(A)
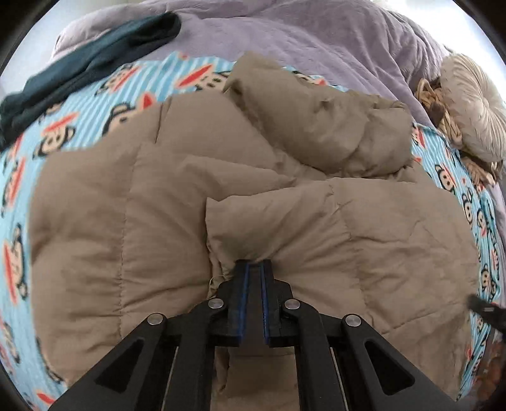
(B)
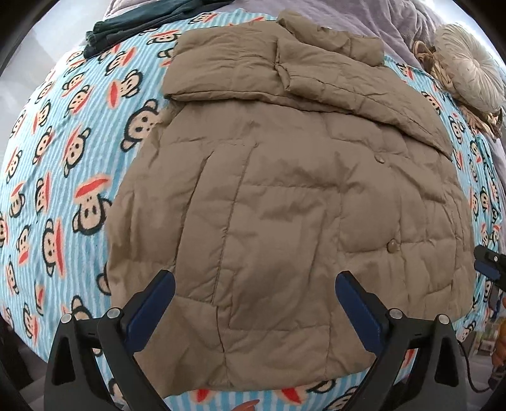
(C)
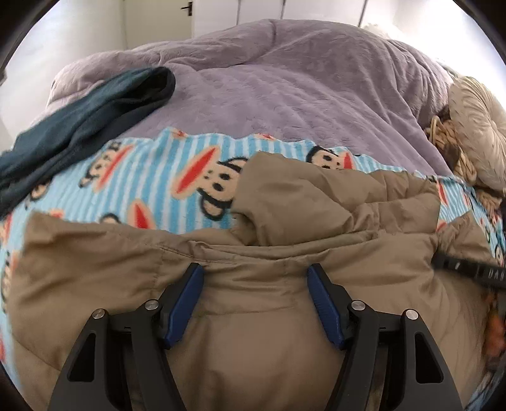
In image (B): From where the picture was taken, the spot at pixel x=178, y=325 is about thirteen centimetres away.
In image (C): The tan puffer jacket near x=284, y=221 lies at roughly twelve centimetres from the camera.
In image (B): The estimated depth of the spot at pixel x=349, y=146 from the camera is eighteen centimetres.
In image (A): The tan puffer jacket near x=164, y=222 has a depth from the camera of nine centimetres.
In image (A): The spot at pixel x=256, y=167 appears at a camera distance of twelve centimetres.
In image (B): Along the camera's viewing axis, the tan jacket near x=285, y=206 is sixteen centimetres out.
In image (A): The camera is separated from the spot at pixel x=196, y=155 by twelve centimetres.
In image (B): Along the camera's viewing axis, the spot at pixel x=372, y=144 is nineteen centimetres out.
